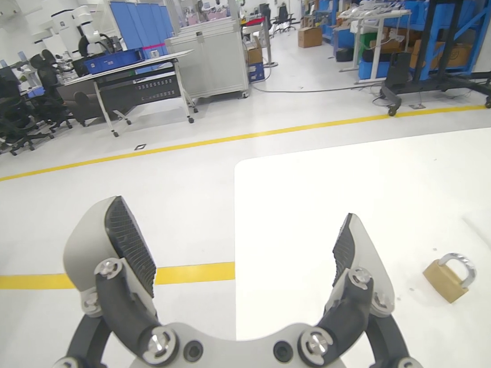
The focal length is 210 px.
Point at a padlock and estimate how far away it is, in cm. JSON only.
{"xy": [448, 277], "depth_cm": 23.2}
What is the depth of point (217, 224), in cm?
143.4
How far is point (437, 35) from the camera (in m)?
2.26
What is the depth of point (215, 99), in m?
3.38
